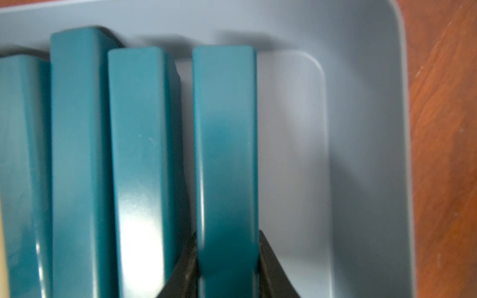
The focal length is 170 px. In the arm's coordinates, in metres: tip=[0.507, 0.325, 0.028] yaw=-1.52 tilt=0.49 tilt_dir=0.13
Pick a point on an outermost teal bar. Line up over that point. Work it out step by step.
Outermost teal bar: at (224, 128)
Spot straight below the gripper: (233, 243)
Gap right in the image ≈ -0.003 m
Gap up in the image ≈ 0.057 m
Image right, in the arm's axes = (cos(yaw), sin(yaw)) = (cos(-1.52), sin(-1.52)) = (0.051, -0.999)
Image up, in the arm's axes = (-sin(yaw), cos(yaw)) = (0.999, 0.051)
Move = gap right × image right + gap up × image up = -0.003 × (0.051, -0.999) + 0.057 × (0.999, 0.051) = (0.057, 0.006) m
Goal = tip + move = (0.507, 0.325) + (0.057, 0.006) = (0.564, 0.331) m
Distance to move = √(0.057² + 0.006²) = 0.057 m
Lined up to begin with (within 0.02 m)? 0.057 ≥ 0.02, so no
